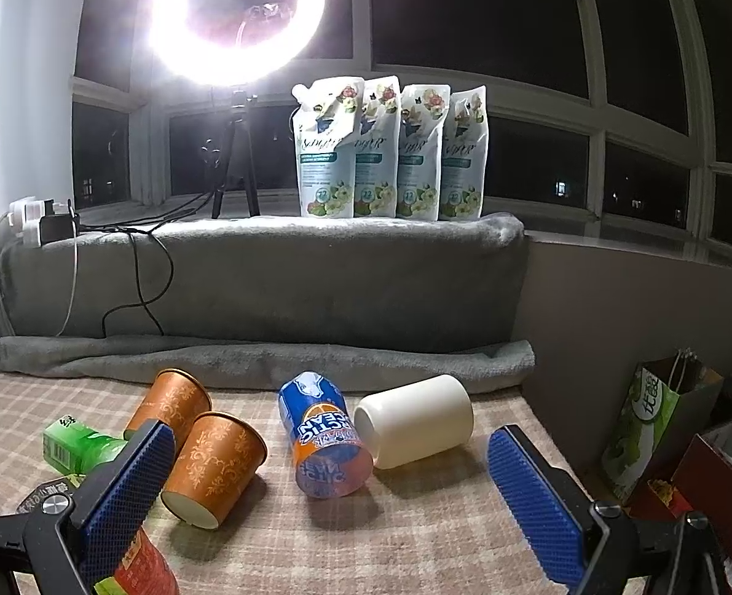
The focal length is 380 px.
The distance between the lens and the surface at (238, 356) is 17.5 inches.
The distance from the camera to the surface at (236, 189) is 46.1 inches.
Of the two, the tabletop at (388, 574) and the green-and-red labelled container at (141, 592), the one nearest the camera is the green-and-red labelled container.
